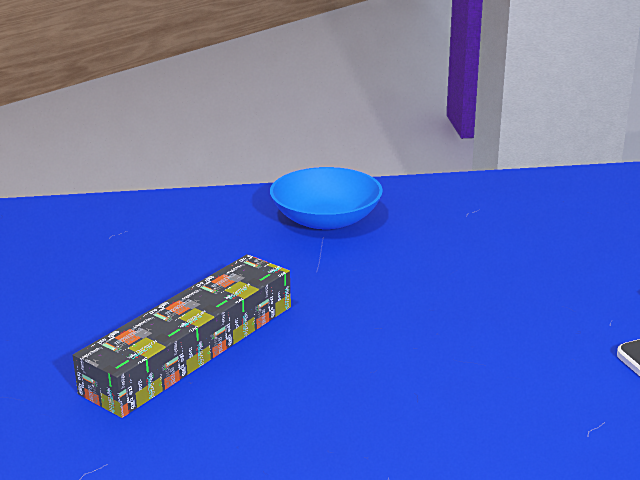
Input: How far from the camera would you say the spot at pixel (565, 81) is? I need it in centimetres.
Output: 213 centimeters
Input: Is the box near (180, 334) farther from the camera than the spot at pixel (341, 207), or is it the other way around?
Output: The spot at pixel (341, 207)
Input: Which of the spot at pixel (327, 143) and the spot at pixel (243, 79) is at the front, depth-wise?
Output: The spot at pixel (327, 143)
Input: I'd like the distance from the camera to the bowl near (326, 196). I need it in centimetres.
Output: 104 centimeters
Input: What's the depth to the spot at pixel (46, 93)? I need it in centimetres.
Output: 376 centimeters
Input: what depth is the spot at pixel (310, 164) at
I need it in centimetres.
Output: 318 centimeters
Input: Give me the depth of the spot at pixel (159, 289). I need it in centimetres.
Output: 89 centimeters
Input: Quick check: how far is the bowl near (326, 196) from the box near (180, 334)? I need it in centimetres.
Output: 31 centimeters
